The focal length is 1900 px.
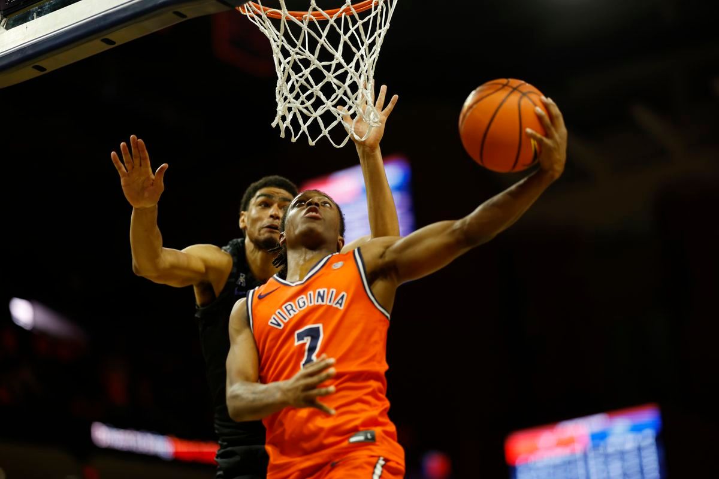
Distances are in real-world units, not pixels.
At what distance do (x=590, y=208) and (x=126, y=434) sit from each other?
6.90m

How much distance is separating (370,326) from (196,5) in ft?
4.30

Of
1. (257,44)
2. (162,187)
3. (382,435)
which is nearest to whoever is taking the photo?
(382,435)

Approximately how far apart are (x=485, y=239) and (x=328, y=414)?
77 cm

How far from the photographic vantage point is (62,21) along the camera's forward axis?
734cm

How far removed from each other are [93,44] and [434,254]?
1711 mm

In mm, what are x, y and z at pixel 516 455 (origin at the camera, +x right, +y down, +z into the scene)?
(1612, 2214, 19520)

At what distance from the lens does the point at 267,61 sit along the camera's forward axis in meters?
17.9

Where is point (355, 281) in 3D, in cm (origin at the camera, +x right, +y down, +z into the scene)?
(-1, 14, 661)

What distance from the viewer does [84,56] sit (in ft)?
24.7

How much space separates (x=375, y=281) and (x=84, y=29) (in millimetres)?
1527

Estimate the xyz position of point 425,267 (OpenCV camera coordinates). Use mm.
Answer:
(225, 97, 6472)

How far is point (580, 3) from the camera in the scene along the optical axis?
21.0m

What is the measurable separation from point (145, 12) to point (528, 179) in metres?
1.64

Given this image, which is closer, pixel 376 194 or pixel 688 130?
pixel 376 194

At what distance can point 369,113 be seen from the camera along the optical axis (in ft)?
27.1

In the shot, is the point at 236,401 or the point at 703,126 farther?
the point at 703,126

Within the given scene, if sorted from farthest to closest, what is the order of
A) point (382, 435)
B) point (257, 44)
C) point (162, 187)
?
point (257, 44)
point (162, 187)
point (382, 435)

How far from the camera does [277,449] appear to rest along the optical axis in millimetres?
6483

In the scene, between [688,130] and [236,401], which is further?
[688,130]

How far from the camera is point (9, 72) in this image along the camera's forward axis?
25.0 ft

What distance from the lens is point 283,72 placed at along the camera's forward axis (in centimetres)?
868

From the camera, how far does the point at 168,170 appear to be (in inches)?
974
